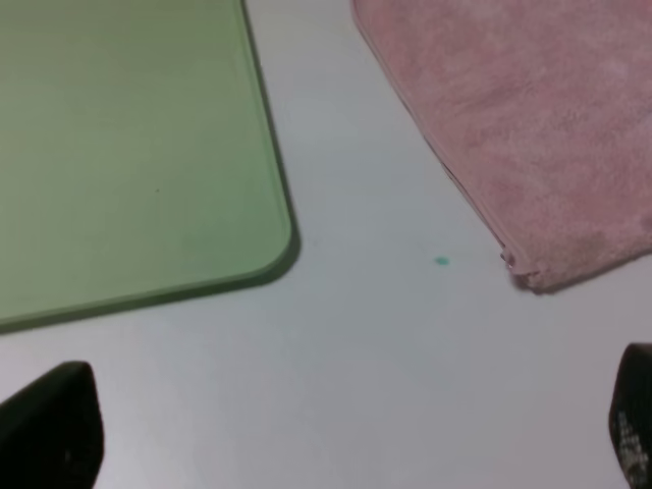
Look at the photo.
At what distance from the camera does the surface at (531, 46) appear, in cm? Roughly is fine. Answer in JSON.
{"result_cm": 46}
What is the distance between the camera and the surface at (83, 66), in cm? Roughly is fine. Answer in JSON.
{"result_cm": 46}
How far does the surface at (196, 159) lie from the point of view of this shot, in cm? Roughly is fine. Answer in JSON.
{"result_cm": 42}
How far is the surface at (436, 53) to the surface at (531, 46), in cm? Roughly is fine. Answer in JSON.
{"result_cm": 7}
